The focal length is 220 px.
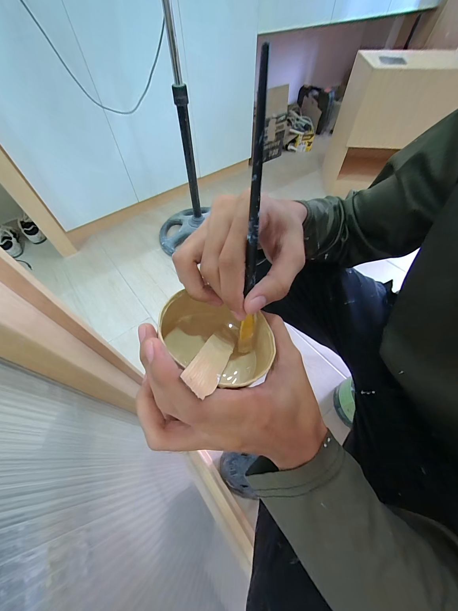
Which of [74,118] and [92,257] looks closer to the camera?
[74,118]

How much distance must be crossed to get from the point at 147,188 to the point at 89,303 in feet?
2.173

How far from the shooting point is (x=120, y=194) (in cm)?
114.5

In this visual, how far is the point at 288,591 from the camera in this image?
0.197m

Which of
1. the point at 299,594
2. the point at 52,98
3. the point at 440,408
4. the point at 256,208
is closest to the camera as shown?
the point at 256,208

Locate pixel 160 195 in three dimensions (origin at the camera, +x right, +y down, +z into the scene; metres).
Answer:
(-0.368, -0.588, 1.204)

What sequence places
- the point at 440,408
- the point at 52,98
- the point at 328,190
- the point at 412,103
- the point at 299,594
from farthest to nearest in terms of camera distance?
the point at 328,190, the point at 412,103, the point at 52,98, the point at 440,408, the point at 299,594

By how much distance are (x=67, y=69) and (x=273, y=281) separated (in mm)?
1035

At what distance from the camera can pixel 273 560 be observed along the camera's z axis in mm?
218

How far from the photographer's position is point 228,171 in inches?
52.85

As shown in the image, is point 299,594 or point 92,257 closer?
point 299,594

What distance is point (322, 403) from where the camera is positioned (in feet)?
2.397

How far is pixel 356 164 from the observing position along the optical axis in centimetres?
119.6

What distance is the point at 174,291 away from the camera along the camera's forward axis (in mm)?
979

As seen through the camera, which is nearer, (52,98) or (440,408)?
(440,408)

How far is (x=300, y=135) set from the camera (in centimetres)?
146.9

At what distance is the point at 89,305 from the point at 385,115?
1.411m

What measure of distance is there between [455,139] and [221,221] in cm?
23.5

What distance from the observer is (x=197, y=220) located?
104.8cm

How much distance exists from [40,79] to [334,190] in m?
1.304

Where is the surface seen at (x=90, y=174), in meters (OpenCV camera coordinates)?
(-0.631, -0.595, 1.024)

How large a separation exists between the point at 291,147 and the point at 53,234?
4.949ft

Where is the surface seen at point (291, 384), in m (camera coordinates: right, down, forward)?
(0.046, 0.058, 0.165)
